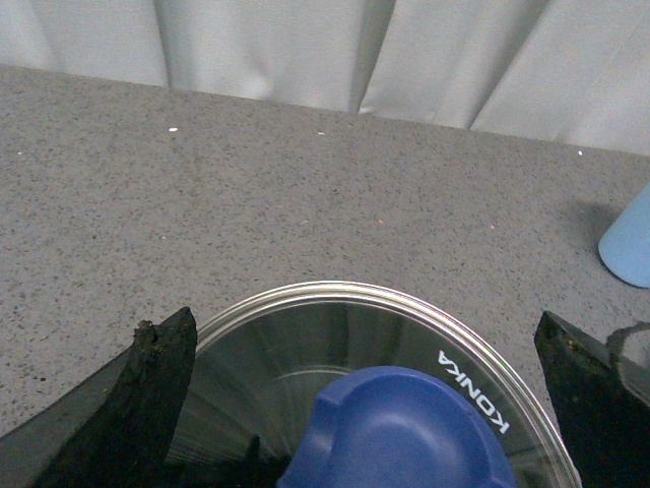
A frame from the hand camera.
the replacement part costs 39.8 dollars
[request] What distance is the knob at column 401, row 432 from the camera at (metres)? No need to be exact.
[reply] Close to 0.10 m.
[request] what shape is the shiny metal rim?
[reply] round, like a circle
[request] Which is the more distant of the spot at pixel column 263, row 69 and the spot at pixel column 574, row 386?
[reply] My answer is the spot at pixel column 263, row 69.
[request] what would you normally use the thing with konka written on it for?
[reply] it's for covering a pot or pan while cooking.
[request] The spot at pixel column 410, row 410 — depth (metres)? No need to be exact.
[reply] Somewhere near 0.11 m.
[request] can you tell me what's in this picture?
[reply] a glass lid with a blue knob sits between dark gripper fingers on a speckled grey surface, with white fabric behind it and part of a light blue object off to the right.
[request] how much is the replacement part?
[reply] 39.8 dollars
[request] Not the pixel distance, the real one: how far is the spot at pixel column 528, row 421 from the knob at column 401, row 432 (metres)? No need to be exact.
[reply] About 0.07 m, straight-line.
